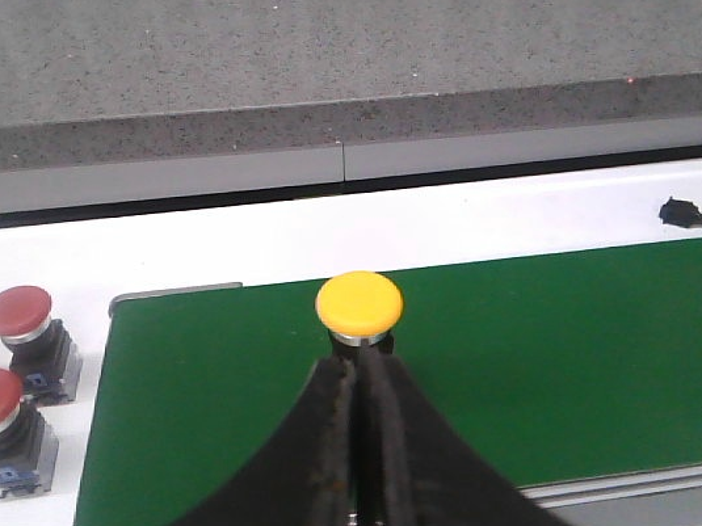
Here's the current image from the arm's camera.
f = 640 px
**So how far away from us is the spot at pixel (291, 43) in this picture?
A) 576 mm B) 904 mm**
A) 576 mm

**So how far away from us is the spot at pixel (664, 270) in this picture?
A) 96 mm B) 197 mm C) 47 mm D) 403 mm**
D) 403 mm

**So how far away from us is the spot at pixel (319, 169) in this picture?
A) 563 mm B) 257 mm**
A) 563 mm

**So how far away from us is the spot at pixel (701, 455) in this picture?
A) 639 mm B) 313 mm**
B) 313 mm

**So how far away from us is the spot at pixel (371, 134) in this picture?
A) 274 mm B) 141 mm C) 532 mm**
C) 532 mm

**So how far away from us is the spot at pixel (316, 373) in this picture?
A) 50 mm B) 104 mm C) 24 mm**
B) 104 mm

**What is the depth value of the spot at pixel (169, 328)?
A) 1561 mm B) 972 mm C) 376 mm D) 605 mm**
C) 376 mm

